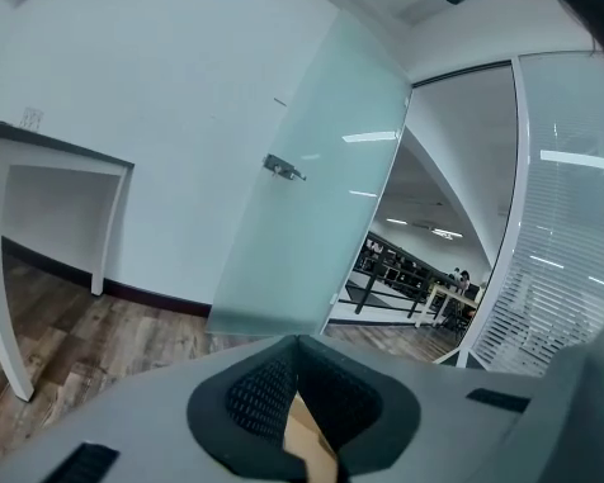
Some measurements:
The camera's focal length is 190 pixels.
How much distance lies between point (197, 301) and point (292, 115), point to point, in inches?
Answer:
51.7in.
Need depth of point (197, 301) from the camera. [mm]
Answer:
1127mm.
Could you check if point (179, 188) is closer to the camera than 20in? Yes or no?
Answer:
No.
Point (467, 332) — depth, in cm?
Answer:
73.7cm.
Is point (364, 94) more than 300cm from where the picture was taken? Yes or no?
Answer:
No.
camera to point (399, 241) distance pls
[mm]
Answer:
5974mm.
